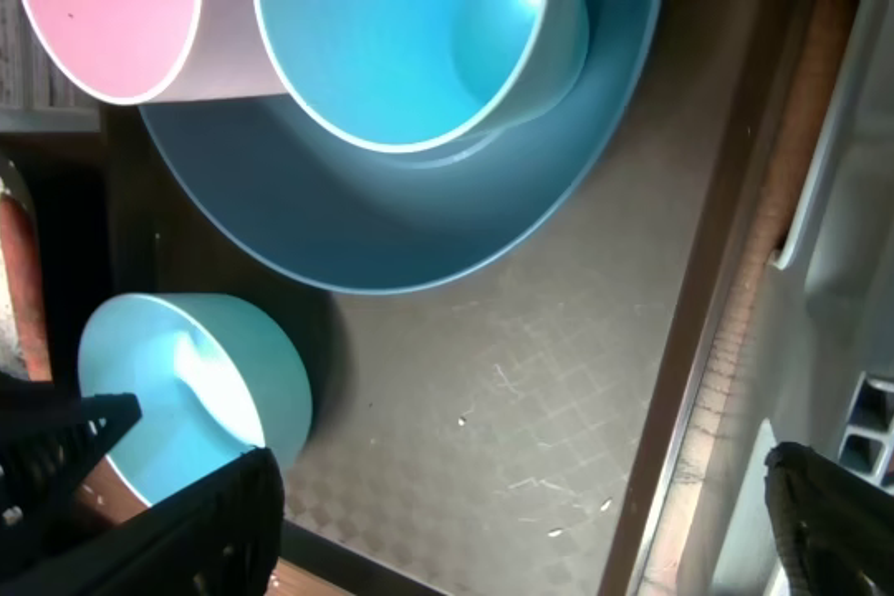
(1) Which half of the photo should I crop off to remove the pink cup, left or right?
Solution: Left
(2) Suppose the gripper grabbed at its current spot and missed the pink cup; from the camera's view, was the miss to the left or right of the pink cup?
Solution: Right
